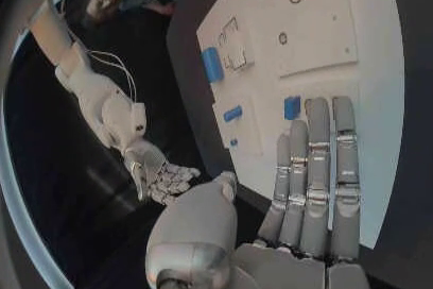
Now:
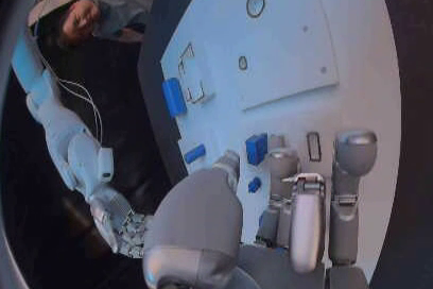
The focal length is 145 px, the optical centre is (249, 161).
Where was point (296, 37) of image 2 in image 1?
[327, 24]
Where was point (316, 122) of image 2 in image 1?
[340, 90]
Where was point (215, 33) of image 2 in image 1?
[257, 11]
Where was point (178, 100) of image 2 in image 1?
[217, 67]
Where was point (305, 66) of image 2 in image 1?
[333, 46]
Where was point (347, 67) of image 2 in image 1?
[365, 50]
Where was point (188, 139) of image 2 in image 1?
[225, 102]
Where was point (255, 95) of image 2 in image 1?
[292, 65]
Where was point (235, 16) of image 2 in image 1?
[276, 0]
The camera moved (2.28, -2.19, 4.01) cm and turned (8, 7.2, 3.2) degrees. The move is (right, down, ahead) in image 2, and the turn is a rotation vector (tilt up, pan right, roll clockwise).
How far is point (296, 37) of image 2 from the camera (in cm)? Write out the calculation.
Match in image 1: (327, 24)
Lens distortion: too large to triangulate
Estimated depth ≈ 10.2 cm
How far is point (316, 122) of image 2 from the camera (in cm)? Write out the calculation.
Match in image 1: (340, 90)
Lens distortion: too large to triangulate
Estimated depth ≈ 12.0 cm
